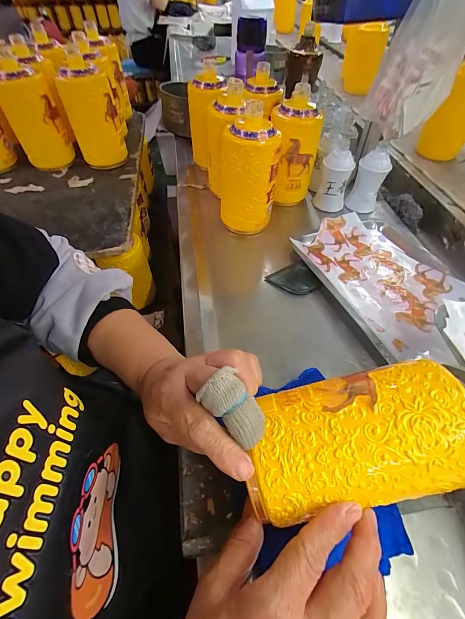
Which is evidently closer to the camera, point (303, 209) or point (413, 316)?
point (413, 316)

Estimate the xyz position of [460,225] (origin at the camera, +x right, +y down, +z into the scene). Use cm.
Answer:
(38.2, -14.1, 50.4)

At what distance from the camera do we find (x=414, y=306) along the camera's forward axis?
43.8 cm

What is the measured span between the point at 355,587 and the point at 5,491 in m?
0.205

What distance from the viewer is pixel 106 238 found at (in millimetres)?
478

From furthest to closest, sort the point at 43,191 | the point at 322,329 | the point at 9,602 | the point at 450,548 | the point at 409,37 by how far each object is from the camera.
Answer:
the point at 322,329 → the point at 43,191 → the point at 409,37 → the point at 450,548 → the point at 9,602

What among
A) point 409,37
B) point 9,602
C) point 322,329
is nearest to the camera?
point 9,602

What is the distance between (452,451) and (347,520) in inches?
3.06

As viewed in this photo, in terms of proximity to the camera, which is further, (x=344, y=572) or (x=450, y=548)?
(x=450, y=548)

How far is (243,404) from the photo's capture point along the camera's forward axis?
7.49 inches

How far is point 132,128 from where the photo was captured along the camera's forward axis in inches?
28.51

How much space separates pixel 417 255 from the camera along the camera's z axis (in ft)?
1.651

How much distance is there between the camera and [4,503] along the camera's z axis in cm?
17.3

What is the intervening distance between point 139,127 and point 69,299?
61.3cm

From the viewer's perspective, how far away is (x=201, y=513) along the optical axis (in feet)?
0.843

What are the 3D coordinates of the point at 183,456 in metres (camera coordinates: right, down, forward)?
(-0.046, 0.139, 0.284)

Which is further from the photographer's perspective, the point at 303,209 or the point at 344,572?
the point at 303,209

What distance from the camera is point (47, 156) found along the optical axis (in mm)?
600

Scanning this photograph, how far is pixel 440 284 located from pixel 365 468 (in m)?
0.388

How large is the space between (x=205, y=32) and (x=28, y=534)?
1704mm

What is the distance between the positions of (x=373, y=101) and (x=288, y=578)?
584 millimetres

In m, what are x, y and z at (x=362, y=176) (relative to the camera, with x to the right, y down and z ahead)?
(0.235, -0.241, 0.546)

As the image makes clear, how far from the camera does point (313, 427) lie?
0.200 m
